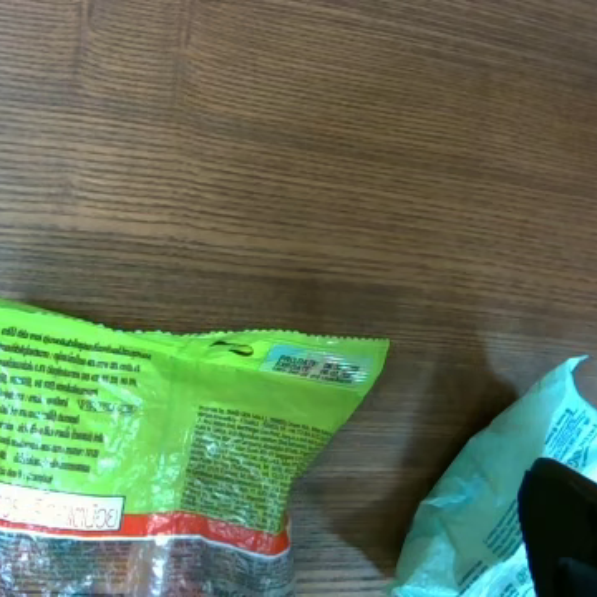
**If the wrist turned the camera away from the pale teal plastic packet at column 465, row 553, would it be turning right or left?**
left

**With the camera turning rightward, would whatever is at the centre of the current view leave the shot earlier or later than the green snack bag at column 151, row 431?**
later

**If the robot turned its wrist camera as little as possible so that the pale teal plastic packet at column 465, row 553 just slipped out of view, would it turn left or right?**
left

